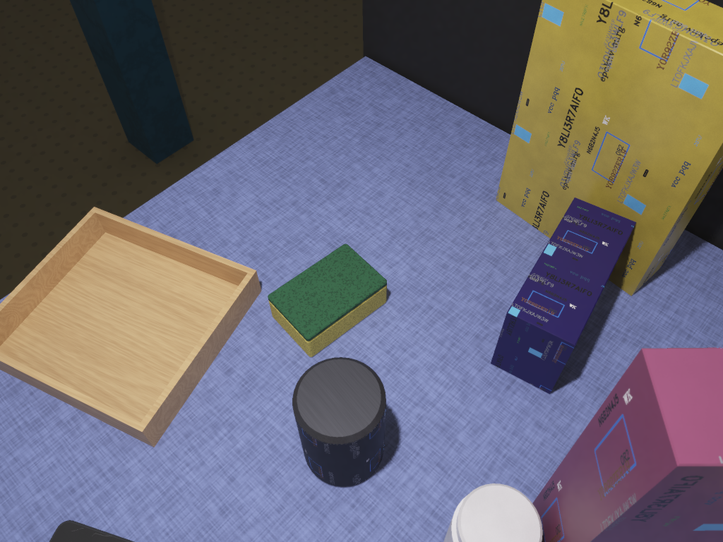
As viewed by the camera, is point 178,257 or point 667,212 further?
point 178,257

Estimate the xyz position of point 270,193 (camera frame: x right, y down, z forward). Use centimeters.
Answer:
(-11.3, -9.6, 77.2)

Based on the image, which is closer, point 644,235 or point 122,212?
point 644,235

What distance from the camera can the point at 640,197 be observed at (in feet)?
1.935

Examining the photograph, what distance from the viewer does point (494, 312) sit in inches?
26.14

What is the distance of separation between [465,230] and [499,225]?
4.1 centimetres

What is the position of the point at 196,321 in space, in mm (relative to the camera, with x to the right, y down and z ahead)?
(-174, 53, 659)

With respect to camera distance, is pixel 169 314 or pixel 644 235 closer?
pixel 644 235

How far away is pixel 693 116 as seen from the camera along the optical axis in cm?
50.4

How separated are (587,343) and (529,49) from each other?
349 mm

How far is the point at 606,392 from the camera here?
1.995 feet

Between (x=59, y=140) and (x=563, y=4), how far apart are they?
1.957 metres

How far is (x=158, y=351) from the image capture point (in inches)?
25.16

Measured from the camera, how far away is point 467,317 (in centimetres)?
66.1

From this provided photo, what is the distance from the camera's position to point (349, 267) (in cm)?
65.4

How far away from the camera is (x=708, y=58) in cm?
46.9

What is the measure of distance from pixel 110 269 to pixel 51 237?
130.0cm
